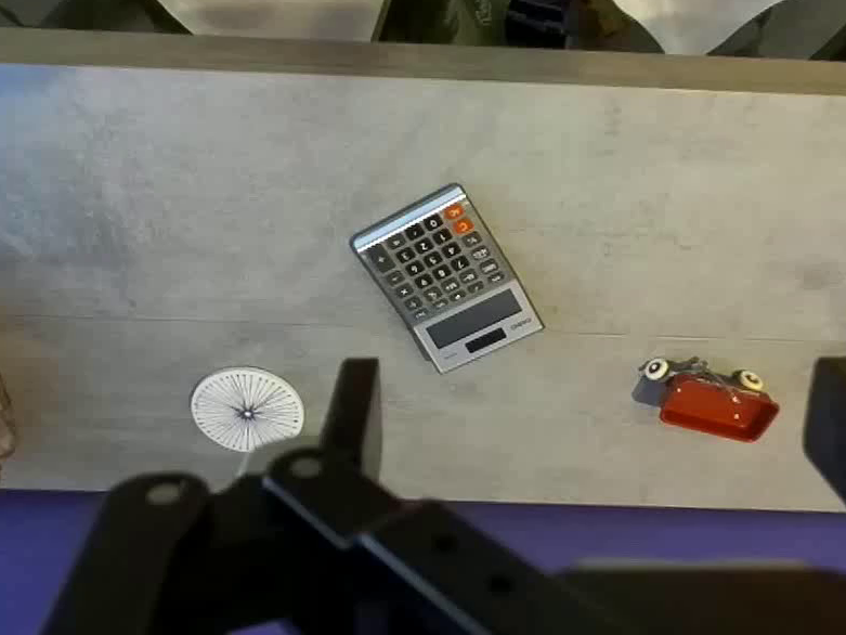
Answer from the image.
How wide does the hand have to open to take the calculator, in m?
0.102

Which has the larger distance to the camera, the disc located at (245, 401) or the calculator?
disc

